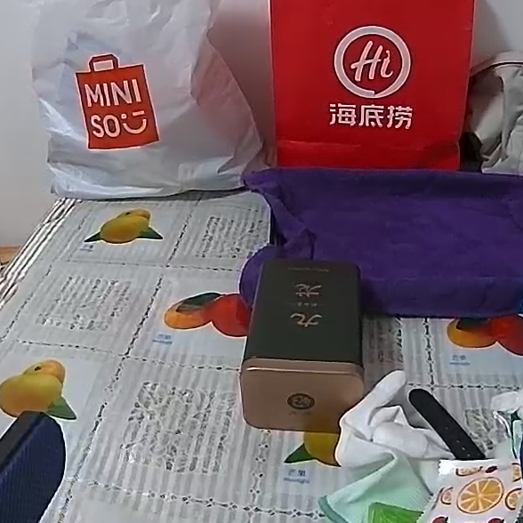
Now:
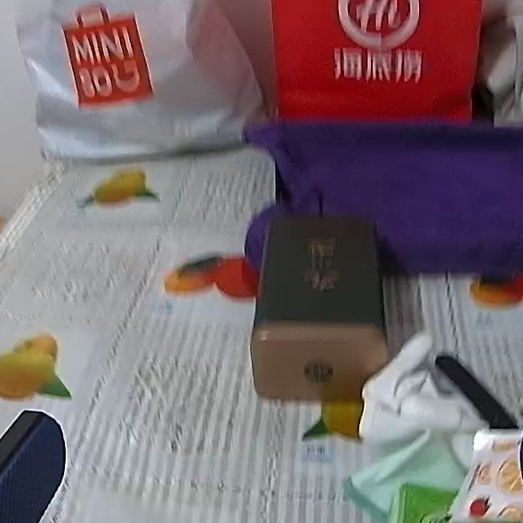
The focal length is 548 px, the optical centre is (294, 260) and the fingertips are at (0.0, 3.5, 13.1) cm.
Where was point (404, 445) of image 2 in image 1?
[374, 469]
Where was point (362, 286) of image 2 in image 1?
[344, 326]
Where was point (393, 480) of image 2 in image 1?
[363, 500]
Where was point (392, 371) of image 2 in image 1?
[368, 403]
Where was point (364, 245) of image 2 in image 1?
[347, 288]
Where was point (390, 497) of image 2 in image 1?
[361, 515]
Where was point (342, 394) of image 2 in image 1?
[322, 423]
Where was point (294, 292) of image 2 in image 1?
[282, 329]
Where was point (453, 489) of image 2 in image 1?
[417, 509]
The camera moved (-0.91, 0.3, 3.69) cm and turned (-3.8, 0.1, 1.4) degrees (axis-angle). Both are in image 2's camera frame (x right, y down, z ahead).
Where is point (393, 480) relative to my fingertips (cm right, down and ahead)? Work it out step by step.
Match in image 1: (363, 500)
Lens distortion: noticeable, but triangulation still works here
With the camera's turn undone = (363, 500) rotated by (3.8, -0.1, -1.4) degrees = (365, 456)
Parallax in x = 365 - 393 = -28 px
Pixels from centre = 365 - 294 = 71 px
Depth = (focal length * move right - pixels from centre * move ahead) / parallax = (548 * (-0.91) - 71 * 3.69) / (-28) = (-498.68 - 261.99) / (-28) = -760.67 / (-28) = 27.2 cm
Right of the camera ~ 5.3 cm
Down from the camera ~ 11.7 cm
From the fingertips = (right, down, depth) - fingertips = (5.3, 11.7, 27.2) - (0.0, 3.5, 13.1) = (5.3, 8.2, 14.1) cm
Between the fingers? no
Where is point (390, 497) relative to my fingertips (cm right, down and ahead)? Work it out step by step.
Match in image 1: (361, 515)
Lens distortion: too large to triangulate
Estimated depth ~ 27.2 cm
Right of the camera ~ 5.2 cm
Down from the camera ~ 12.7 cm
From the fingertips = (right, down, depth) - fingertips = (5.2, 12.7, 27.2) - (0.0, 3.5, 13.1) = (5.2, 9.2, 14.1) cm
Between the fingers? no
